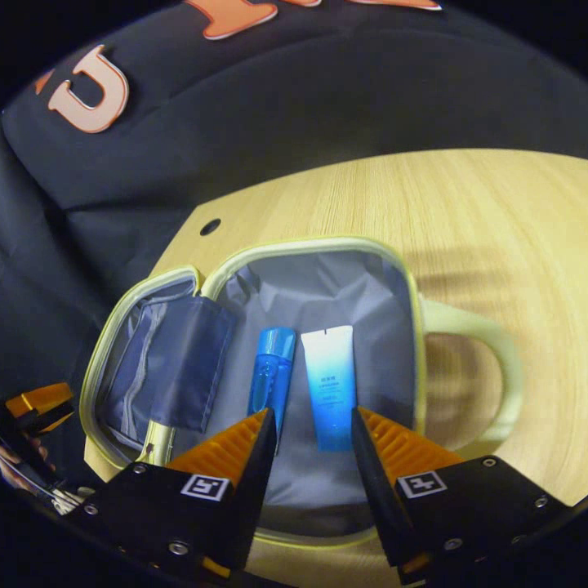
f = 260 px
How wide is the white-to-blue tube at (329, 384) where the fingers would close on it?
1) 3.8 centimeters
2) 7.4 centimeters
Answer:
1
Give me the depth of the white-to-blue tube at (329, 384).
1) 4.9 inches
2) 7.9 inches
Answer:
2
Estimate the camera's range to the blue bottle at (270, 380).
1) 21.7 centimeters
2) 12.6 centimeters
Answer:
1
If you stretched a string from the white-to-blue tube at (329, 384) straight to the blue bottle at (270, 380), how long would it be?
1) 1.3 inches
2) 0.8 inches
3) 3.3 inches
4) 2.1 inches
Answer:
4
